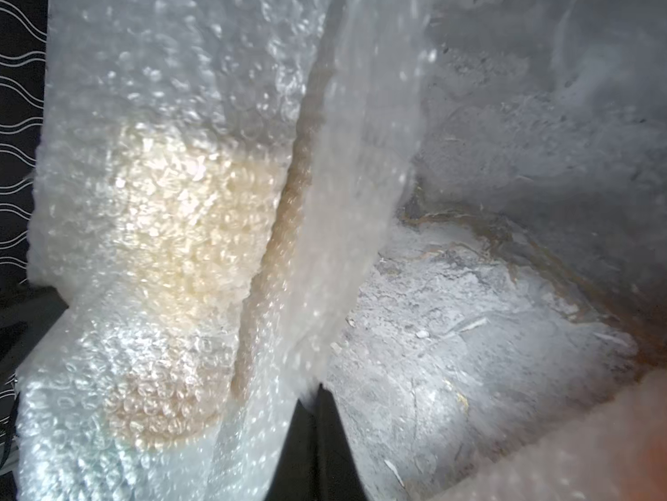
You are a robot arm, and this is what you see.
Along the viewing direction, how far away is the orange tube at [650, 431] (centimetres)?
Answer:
11.7
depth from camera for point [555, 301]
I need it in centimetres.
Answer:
12.9
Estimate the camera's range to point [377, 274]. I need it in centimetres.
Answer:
16.5
